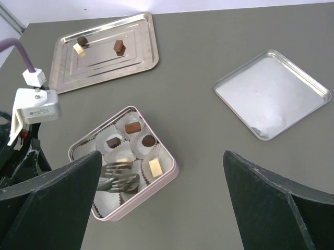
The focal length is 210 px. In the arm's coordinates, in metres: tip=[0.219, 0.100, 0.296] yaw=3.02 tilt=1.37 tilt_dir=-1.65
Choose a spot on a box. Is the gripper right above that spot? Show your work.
Box: pixel (151, 190)
Spot straight below the gripper: (194, 205)
Error right in the picture ≈ -0.079 m
Error up in the picture ≈ 0.027 m
Picture right, in the arm's axes = (cos(yaw), sin(yaw)) = (cos(3.02), sin(3.02)) = (-0.993, 0.121)
Picture up, in the arm's axes = (-sin(yaw), cos(yaw)) = (-0.121, -0.993)
Move = error right × picture right + error up × picture up = -0.079 × (-0.993, 0.121) + 0.027 × (-0.121, -0.993) = (0.075, -0.036) m
Goal = tip + move = (0.219, 0.100) + (0.075, -0.036) = (0.294, 0.064) m
Distance to move = √(0.075² + (-0.036)²) = 0.083 m
Lined up (within 0.02 m)? 0.083 ≥ 0.02, so no
